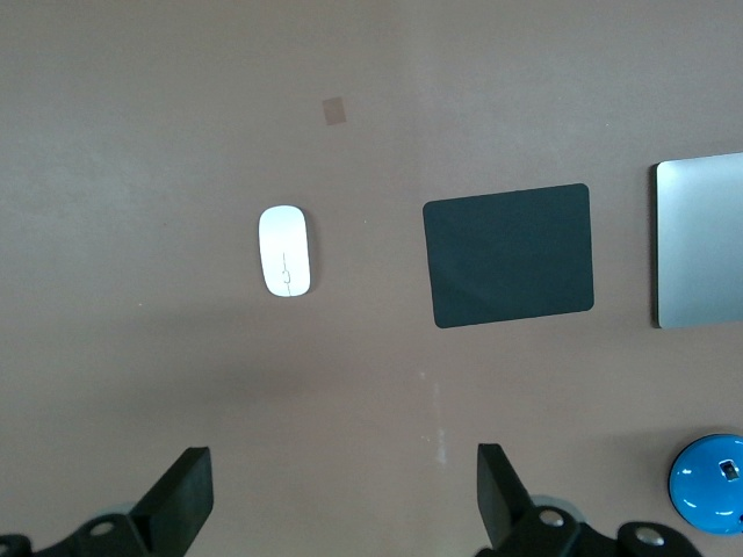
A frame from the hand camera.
Q1. How far do you have to raise or lower the gripper, in its own frame, to point straight at the white mouse seen at x=282, y=226?
A1. 9.7 centimeters up

Q2. side-to-side offset of the white mouse seen at x=282, y=226 from fingertips
A2. 10.3 centimeters left

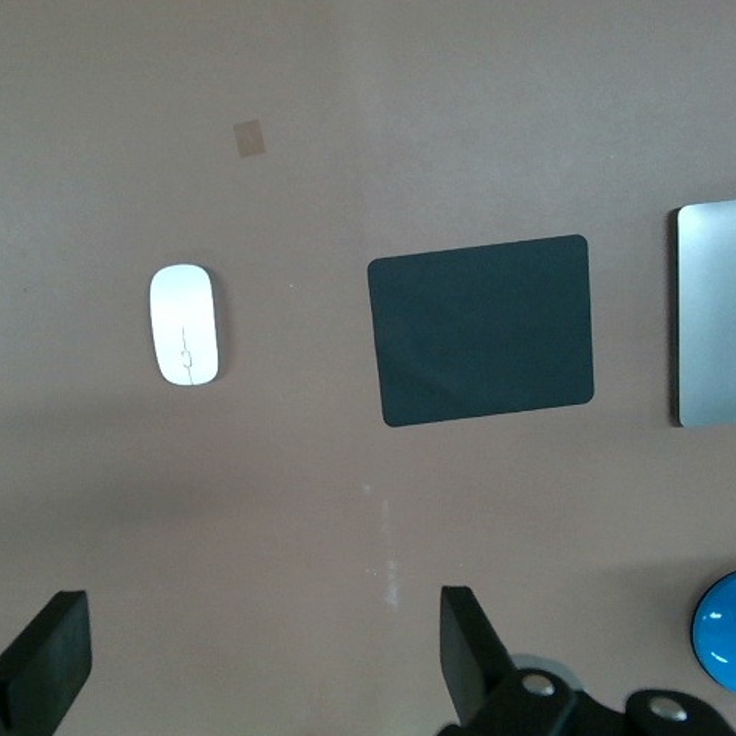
Q3. How far do you have to raise or lower the gripper, in its own frame, to point straight at the white mouse seen at x=183, y=305?
A3. 9.1 centimeters up

Q4. side-to-side offset of the white mouse seen at x=183, y=305 from fingertips
A4. 10.3 centimeters left

